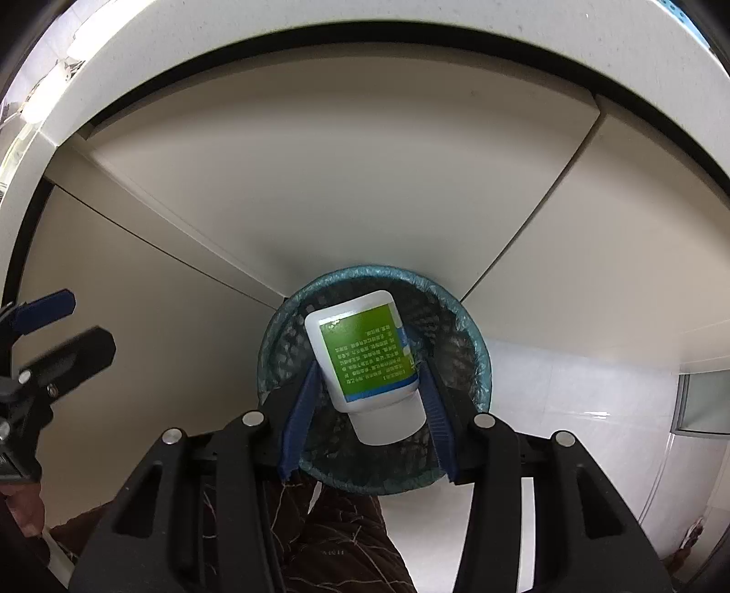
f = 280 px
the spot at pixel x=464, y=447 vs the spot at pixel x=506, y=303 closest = spot at pixel x=464, y=447
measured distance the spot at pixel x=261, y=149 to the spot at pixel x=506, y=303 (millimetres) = 322
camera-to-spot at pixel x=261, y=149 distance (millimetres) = 156
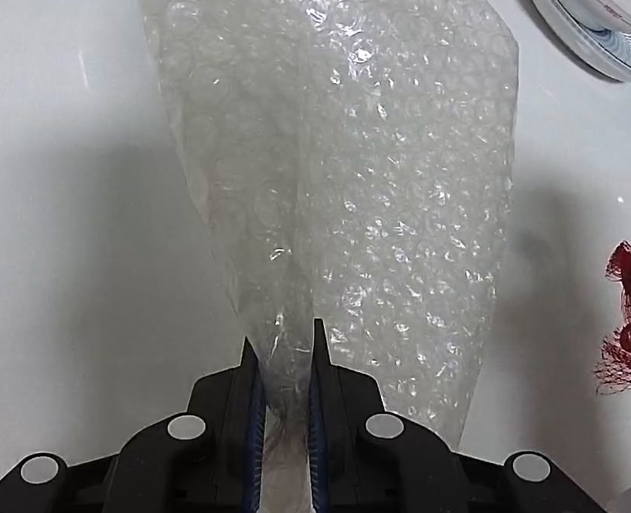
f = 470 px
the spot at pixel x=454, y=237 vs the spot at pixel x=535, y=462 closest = spot at pixel x=535, y=462
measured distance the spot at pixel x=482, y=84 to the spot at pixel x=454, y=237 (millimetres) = 57
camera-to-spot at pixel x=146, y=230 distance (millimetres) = 237
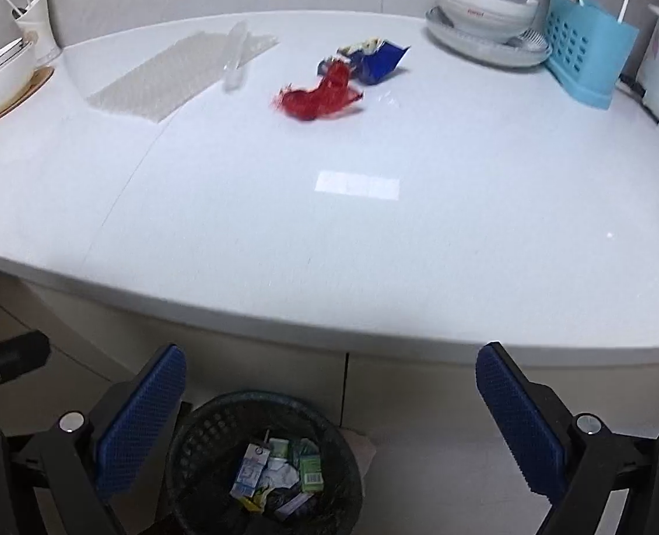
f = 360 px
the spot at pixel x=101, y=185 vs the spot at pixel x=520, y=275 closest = spot at pixel x=520, y=275
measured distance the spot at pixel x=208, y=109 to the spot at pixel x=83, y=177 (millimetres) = 146
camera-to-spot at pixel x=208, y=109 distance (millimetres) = 329
